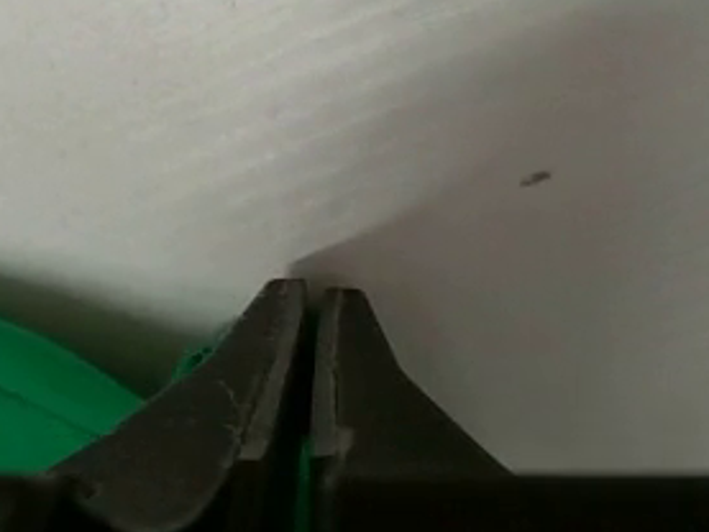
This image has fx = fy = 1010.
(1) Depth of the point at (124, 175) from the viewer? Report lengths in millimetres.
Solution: Estimated at 148 millimetres.
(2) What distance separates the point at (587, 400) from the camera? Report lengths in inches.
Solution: That's 6.2 inches.
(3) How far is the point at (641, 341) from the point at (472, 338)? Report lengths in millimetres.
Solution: About 25 millimetres, straight-line.
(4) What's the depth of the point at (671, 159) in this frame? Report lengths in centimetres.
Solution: Maybe 13.6 centimetres.
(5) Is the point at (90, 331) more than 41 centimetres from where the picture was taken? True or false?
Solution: false
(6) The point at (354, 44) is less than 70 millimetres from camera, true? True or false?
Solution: false
